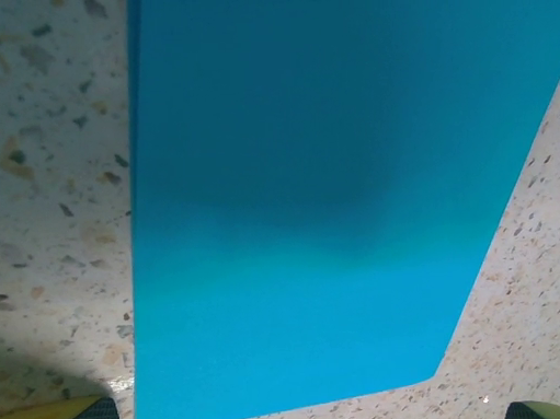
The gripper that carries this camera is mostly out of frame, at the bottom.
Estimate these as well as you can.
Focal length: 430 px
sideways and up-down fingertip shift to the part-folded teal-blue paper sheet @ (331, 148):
Right 4mm; up 55mm
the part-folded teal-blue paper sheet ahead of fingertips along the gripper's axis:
17mm
